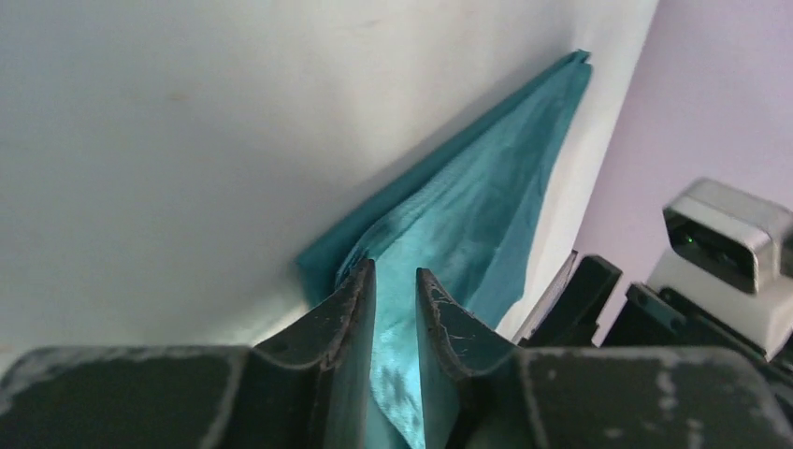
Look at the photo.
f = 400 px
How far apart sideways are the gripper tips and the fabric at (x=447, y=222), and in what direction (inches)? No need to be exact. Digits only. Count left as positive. -1
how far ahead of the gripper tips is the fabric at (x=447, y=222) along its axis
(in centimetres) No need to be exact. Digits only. 4
